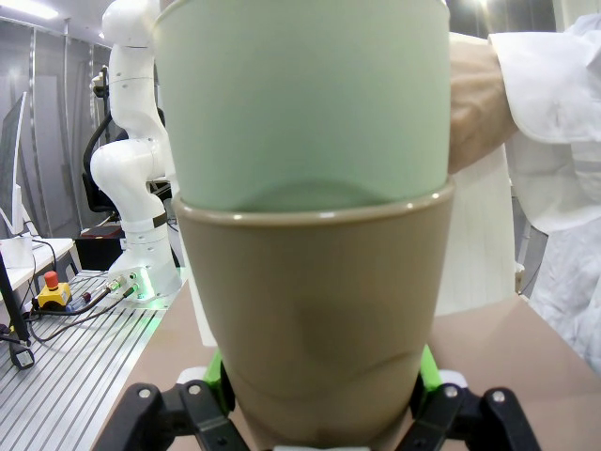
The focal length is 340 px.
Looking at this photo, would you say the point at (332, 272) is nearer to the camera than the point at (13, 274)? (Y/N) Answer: Y
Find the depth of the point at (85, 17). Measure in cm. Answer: 301
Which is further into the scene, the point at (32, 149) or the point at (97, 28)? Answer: point at (97, 28)
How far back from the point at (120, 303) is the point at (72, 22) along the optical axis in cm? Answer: 217
